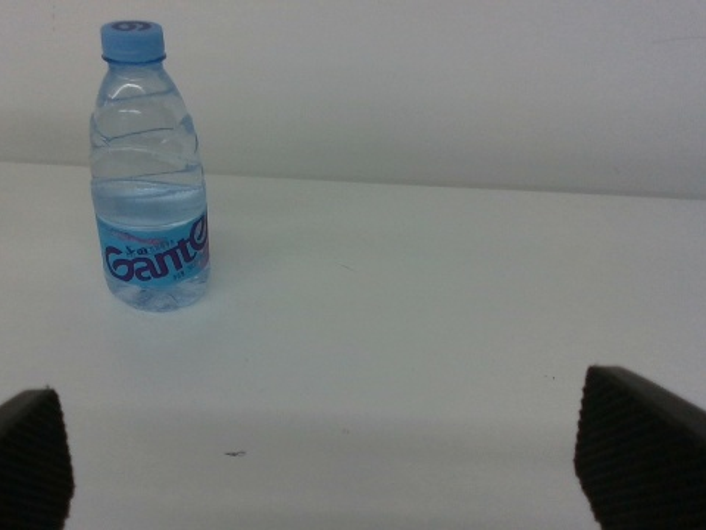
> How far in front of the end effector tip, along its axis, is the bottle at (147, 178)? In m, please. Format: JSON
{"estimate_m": 0.259}
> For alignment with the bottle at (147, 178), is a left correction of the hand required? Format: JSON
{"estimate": true}
